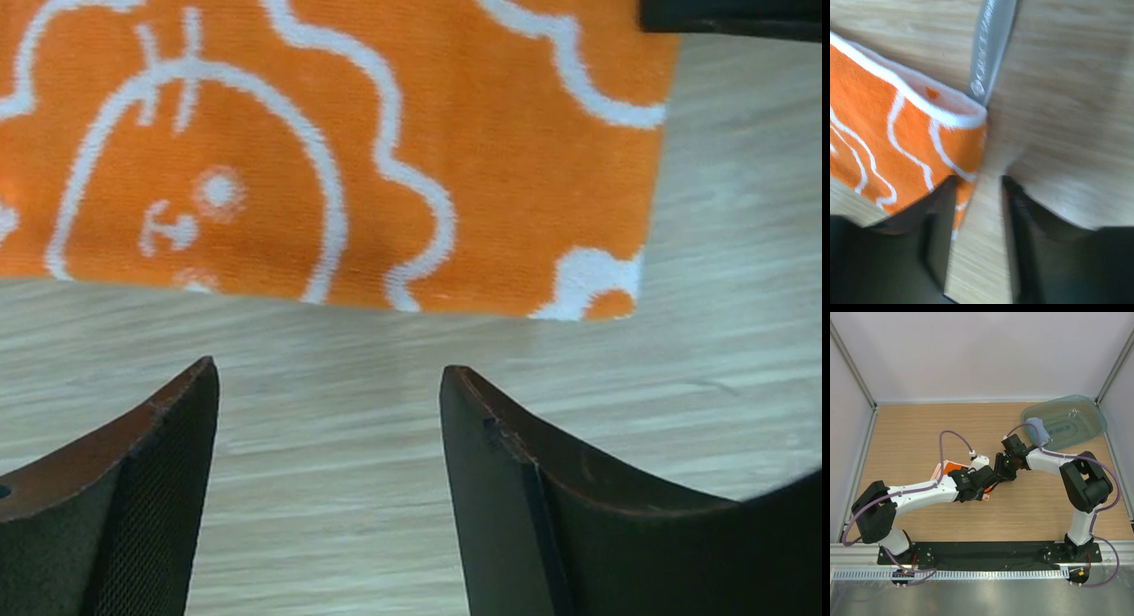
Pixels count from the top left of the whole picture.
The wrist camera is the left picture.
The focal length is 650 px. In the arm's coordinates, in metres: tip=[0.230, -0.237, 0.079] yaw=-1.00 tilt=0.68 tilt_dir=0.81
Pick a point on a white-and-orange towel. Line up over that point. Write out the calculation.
White-and-orange towel: at (283, 101)
Going straight down, the gripper lands at: (376, 311)
Offset right in the picture: about -0.026 m
Offset up in the picture: about 0.067 m
Picture right, in the arm's axes = (cos(yaw), sin(yaw)) = (cos(-1.00), sin(-1.00)) = (0.540, -0.841)
Picture up, in the arm's axes = (-sin(yaw), cos(yaw)) = (0.841, 0.540)
Move = offset right * picture right + offset up * picture up = -0.026 * (0.540, -0.841) + 0.067 * (0.841, 0.540) = (0.042, 0.058) m
Goal = tip + move = (0.230, -0.237) + (0.042, 0.058) = (0.272, -0.179) m
Distance to move = sqrt(0.042^2 + 0.058^2) = 0.072 m
Lined up before the move (within 0.02 m)? 0.072 >= 0.02, so no
